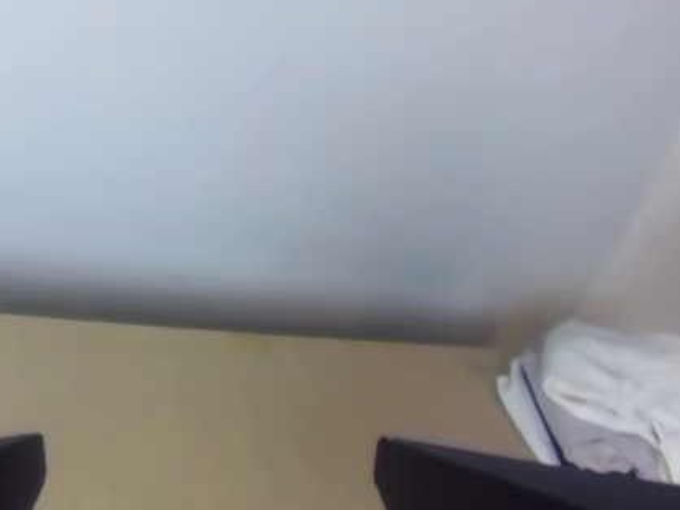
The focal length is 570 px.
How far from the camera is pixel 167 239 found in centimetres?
56.0

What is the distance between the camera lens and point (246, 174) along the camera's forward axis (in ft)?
1.815

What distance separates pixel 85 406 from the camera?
379 mm

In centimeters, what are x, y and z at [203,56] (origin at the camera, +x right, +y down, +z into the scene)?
(-11.1, -17.4, 45.9)

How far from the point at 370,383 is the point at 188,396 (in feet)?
0.692

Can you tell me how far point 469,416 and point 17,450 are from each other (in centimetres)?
58.9

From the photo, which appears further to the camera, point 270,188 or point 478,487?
point 270,188

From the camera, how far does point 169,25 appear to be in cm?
42.7

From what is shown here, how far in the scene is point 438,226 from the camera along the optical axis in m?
0.732

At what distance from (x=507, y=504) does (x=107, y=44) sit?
451 millimetres

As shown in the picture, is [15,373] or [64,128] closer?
[15,373]

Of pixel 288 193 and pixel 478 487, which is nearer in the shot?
pixel 478 487

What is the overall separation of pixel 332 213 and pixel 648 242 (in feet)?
2.592

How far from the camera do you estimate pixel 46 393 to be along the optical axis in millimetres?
370

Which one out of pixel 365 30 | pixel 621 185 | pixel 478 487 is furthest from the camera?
pixel 621 185

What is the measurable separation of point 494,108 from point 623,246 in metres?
0.544

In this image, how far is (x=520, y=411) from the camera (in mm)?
601

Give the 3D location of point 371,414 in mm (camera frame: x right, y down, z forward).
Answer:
(35, 154, 539)

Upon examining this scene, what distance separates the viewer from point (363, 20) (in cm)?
50.5

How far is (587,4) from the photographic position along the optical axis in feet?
1.995

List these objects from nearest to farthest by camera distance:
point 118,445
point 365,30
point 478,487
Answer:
point 478,487
point 118,445
point 365,30

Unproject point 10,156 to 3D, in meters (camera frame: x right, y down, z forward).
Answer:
(-0.281, -0.093, 0.426)

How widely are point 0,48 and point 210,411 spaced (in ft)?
1.134
